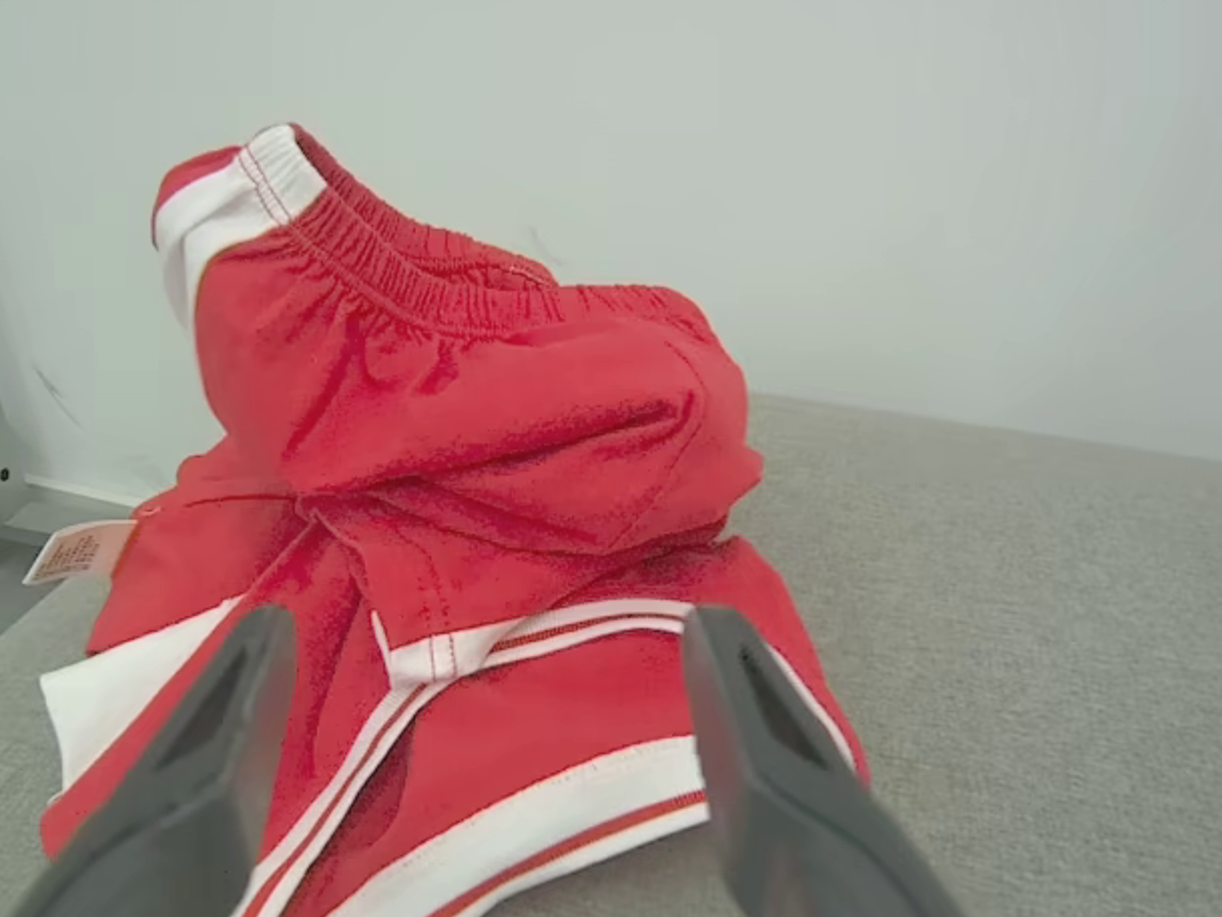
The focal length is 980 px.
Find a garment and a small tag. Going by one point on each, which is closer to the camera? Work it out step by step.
Garment: at (474, 474), depth ≈ 25.2 cm
Small tag: at (83, 554), depth ≈ 32.3 cm
Compare the depths: 25.2 < 32.3
Closer to the camera: garment
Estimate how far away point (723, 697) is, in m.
0.093
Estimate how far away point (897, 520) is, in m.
0.351
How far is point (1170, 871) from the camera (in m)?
0.227
